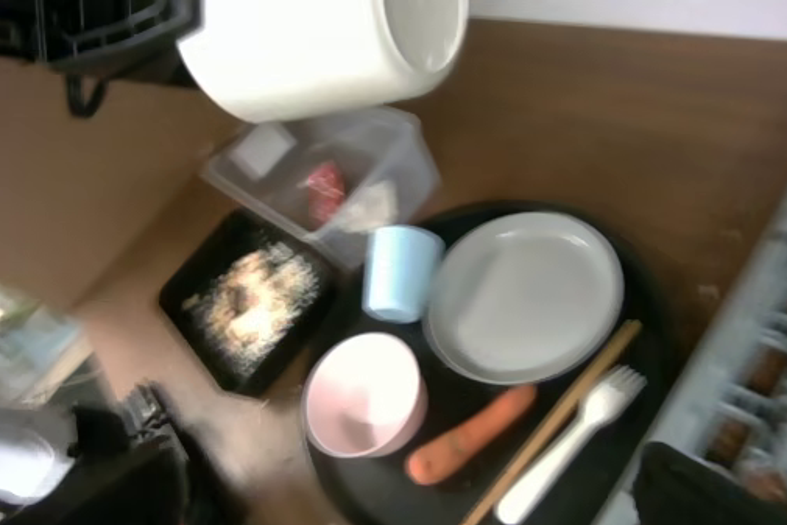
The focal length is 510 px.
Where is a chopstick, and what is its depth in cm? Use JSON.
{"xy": [628, 332], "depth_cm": 43.0}
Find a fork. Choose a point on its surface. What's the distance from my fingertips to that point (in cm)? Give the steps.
Where the fingertips would meet: at (402, 464), depth ≈ 9.5 cm
Fork: at (614, 391), depth ≈ 40.4 cm
Ahead = object depth − fingertip depth = 40.4 − 9.5 = 30.9 cm
Right of the fingertips ≈ 16.9 cm
Down from the fingertips ≈ 5.6 cm
Straight-line distance = √(ahead² + right² + down²) = √(30.9² + 16.9² + 5.6²) = 35.7 cm
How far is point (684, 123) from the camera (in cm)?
52.4
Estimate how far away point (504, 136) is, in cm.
63.8
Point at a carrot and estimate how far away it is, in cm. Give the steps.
Pixel: (434, 461)
Edges: (410, 477), (535, 396)
Apparent size = √((535 − 410)² + (477 − 396)²) = 149 px
Real size ≈ 12.7 cm
Depth = focal length × real size / apparent size = 510 × 12.7 / 149 = 43.5 cm
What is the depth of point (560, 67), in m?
0.659
